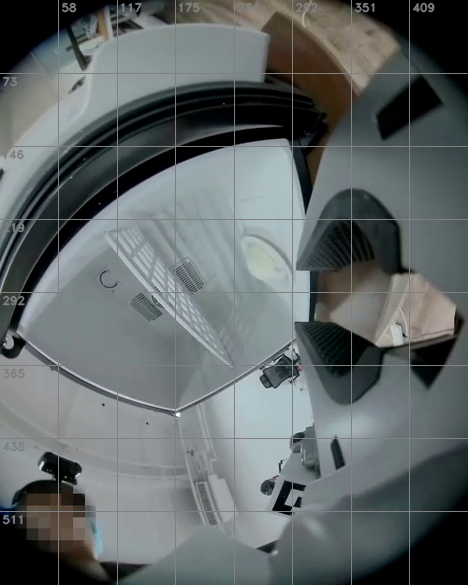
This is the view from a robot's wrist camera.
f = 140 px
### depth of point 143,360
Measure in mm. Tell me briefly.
Point 143,360 sits 294 mm from the camera.

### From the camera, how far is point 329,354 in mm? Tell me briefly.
Point 329,354 is at a depth of 72 mm.

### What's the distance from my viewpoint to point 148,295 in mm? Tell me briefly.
Relative to the camera, point 148,295 sits at a depth of 335 mm.

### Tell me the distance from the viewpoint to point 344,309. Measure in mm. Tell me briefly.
The distance between the lens and point 344,309 is 245 mm.

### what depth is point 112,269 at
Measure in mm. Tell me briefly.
Point 112,269 lies at roughly 266 mm from the camera.

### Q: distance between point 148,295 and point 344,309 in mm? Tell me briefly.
The real-world distance between point 148,295 and point 344,309 is approximately 470 mm.

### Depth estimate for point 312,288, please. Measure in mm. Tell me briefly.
The distance from the camera to point 312,288 is 249 mm.

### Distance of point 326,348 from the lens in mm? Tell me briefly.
The range from the camera to point 326,348 is 77 mm.

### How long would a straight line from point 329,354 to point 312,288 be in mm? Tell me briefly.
The estimated distance from point 312,288 to point 329,354 is 209 mm.

